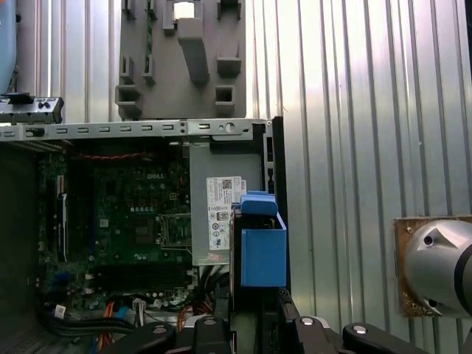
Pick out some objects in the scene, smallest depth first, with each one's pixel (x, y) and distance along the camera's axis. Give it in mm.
silver metal bracket: [221, 130], 304 mm
silver metal bracket: [269, 164], 308 mm
gray plastic tray: [192, 68], 432 mm
green motherboard: [108, 227], 446 mm

